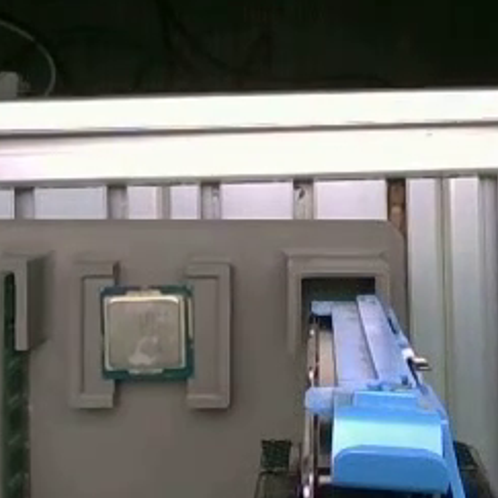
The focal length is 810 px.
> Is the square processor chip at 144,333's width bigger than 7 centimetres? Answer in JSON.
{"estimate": false}
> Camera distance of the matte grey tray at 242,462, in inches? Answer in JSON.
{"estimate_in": 13.3}
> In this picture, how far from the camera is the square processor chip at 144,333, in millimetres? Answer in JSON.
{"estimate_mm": 326}
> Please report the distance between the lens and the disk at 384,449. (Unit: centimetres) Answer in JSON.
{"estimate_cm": 12.8}
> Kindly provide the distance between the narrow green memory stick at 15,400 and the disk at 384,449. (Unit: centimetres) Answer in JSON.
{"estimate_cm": 24.3}
